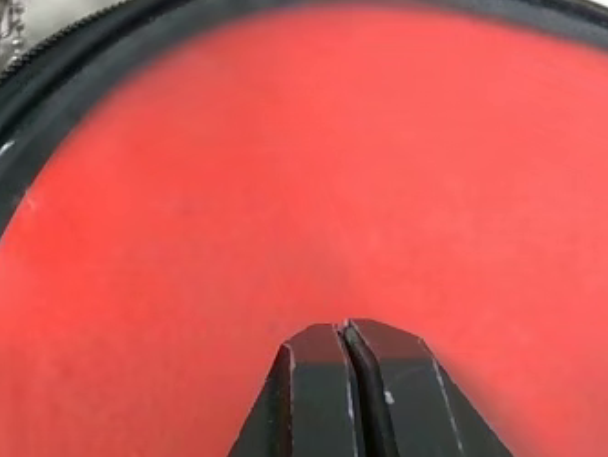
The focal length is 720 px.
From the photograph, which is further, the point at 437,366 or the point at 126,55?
the point at 126,55

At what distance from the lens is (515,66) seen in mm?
143

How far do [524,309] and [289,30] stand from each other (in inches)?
2.53

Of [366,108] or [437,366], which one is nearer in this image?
[437,366]

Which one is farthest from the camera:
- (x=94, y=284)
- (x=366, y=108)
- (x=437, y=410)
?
(x=366, y=108)

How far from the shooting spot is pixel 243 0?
134 millimetres

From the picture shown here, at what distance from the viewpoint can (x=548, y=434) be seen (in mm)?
104

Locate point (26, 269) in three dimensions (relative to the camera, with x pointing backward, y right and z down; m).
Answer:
(-0.100, -0.039, 0.006)

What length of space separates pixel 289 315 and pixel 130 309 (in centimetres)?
2.3

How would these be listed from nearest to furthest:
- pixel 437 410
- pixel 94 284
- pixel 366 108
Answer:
pixel 437 410 → pixel 94 284 → pixel 366 108

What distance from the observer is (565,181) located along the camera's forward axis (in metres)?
0.132

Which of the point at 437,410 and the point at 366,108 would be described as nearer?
the point at 437,410

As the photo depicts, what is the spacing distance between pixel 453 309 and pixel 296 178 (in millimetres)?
33

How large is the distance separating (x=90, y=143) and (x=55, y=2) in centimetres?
4.8

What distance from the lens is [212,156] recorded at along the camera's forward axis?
11.8cm

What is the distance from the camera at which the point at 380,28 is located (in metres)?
0.140

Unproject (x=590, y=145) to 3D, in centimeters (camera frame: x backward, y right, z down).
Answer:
(-13.8, 5.3, -1.5)

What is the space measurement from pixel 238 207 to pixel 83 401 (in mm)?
39

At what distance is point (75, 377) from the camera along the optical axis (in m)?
0.094

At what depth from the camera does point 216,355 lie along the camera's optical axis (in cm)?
10.0

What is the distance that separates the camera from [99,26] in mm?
123

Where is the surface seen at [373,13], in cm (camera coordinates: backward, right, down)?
(-14.1, 1.3, -4.1)
